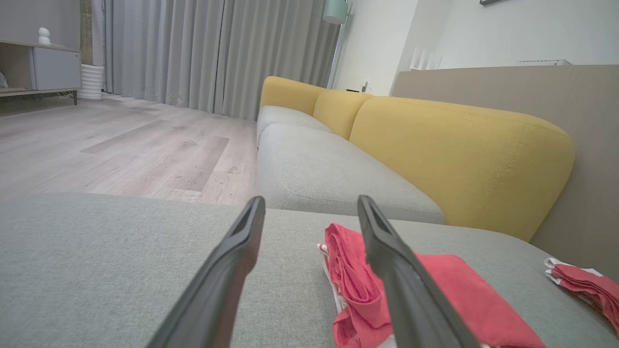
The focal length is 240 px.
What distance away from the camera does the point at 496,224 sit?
0.709m

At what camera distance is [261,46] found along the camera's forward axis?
3189mm

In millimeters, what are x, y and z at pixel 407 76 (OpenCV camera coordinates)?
(704, -769, 1668)

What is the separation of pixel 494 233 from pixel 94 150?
6.253ft

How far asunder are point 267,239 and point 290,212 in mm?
119

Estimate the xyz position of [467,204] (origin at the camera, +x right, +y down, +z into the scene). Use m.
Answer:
(0.499, 0.065, 0.732)

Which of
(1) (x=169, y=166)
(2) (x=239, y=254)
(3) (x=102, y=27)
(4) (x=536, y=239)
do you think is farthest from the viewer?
(3) (x=102, y=27)

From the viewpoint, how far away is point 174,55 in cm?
301.1

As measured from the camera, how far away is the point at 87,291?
19.7 centimetres

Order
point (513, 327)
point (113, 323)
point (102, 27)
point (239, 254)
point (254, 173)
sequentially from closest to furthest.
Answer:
point (239, 254), point (113, 323), point (513, 327), point (254, 173), point (102, 27)

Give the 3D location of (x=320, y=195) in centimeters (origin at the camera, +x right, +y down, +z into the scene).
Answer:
(3.0, 3.1, 62.6)

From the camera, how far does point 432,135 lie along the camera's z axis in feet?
3.033

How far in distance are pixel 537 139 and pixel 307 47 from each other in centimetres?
329.6

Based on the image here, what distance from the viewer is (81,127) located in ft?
5.308

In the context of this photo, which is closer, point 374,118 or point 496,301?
point 496,301

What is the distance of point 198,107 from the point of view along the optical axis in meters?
3.304

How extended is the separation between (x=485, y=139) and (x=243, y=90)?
324.9 cm

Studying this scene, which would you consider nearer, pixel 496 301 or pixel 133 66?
pixel 496 301

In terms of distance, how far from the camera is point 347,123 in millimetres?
1731

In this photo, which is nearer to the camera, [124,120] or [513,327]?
[513,327]

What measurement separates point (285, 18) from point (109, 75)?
240.7cm

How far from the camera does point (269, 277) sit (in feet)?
0.840

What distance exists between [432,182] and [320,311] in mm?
796
